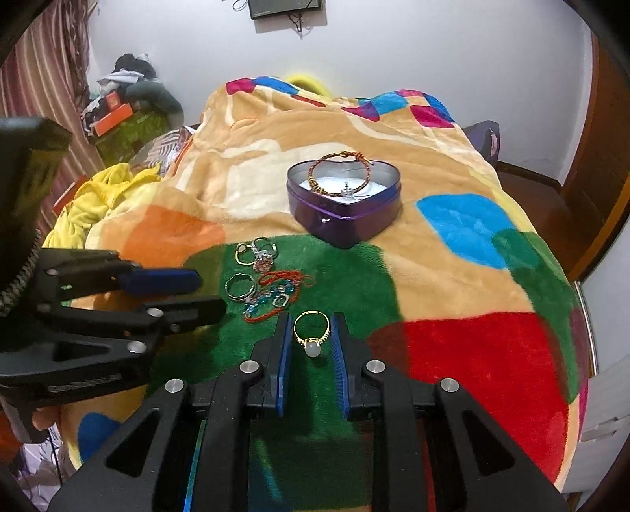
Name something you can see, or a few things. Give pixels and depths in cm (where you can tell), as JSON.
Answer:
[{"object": "purple heart-shaped tin", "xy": [343, 205], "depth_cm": 15.4}, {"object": "braided bracelet", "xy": [341, 169]}, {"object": "pale stone", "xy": [312, 348], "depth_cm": 11.8}]

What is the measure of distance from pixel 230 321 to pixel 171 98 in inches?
73.11

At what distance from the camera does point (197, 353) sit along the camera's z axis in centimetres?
12.8

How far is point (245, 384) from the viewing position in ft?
0.229

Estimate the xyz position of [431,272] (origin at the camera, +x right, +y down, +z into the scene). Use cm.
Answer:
(8.0, 0.8, 14.1)

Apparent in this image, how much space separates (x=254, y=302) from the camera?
0.153 m

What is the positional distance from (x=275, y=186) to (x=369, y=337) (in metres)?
0.191

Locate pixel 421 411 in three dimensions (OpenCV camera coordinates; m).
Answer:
(0.037, 0.049, 0.061)

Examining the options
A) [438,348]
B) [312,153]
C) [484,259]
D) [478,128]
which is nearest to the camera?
[438,348]

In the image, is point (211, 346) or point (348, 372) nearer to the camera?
point (348, 372)

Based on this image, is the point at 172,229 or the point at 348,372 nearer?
the point at 348,372

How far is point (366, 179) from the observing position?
0.674 feet

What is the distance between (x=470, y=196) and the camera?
8.04 inches

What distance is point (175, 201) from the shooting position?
219 millimetres

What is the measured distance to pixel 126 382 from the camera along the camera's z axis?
0.062 m

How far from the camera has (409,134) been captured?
1.664ft

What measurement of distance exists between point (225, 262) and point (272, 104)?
54.0 cm

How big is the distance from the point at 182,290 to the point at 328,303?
0.330 ft
